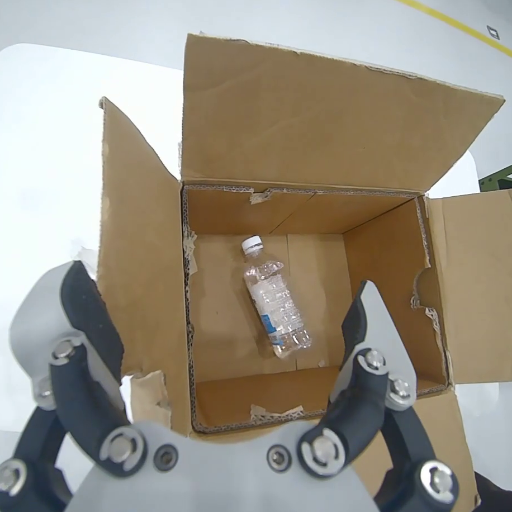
The bottle is approximately 56 mm in width.
The true length of the bottle, not its pixel size, is 180 mm.
The camera's distance to the cardboard box comes out to 263 mm.
